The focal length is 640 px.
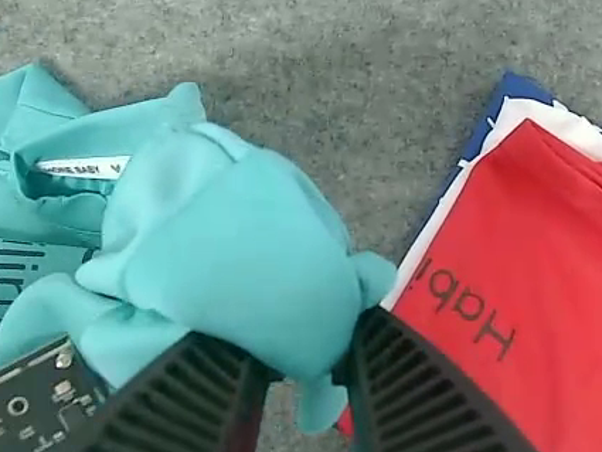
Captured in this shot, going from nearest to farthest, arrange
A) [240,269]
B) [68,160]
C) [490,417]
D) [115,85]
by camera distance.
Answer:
[490,417]
[240,269]
[68,160]
[115,85]

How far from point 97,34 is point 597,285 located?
0.250 m

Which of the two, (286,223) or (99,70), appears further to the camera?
(99,70)

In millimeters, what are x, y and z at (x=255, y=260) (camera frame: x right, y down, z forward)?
(-8, 6, 118)

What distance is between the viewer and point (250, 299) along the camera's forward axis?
0.386ft

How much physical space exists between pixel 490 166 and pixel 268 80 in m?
0.112

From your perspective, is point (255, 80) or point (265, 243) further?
point (255, 80)

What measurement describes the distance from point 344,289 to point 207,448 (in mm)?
40

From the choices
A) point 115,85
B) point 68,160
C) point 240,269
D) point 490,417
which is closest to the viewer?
point 490,417

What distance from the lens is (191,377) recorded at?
0.350 ft

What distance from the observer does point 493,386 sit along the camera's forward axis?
0.901 ft

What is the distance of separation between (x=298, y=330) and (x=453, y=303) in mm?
169

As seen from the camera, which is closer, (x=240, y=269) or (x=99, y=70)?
(x=240, y=269)

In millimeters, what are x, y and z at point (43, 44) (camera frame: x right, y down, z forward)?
(-115, -82, 297)

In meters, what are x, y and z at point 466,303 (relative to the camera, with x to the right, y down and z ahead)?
(0.072, 0.034, 0.274)

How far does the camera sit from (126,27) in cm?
30.0

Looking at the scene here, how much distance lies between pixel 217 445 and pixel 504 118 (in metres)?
0.242

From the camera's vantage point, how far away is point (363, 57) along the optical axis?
311 mm

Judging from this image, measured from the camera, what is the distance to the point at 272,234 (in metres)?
0.119

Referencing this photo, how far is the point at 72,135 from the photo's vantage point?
254 mm

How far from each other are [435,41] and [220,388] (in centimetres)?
25.3

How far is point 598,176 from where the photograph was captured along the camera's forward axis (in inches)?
10.36

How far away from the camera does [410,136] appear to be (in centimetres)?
31.3
